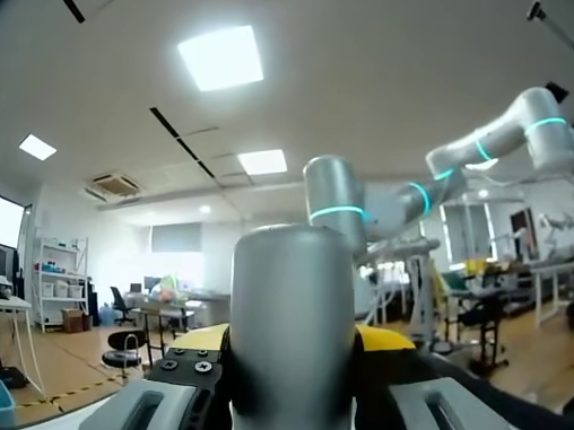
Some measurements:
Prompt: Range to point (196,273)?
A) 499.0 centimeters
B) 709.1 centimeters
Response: A

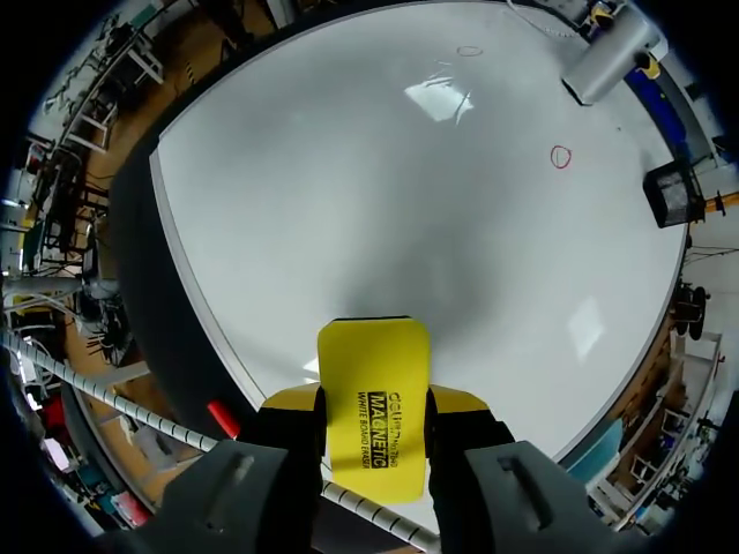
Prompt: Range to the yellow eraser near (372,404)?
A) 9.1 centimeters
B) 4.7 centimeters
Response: A

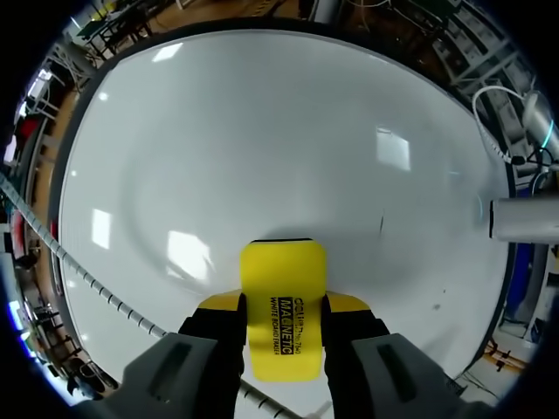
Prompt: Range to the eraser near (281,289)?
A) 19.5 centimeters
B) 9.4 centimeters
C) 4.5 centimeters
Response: B

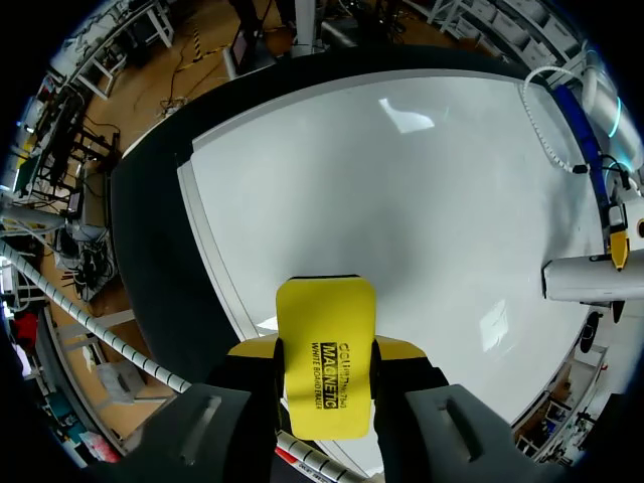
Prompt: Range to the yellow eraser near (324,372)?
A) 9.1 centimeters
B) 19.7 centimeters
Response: A

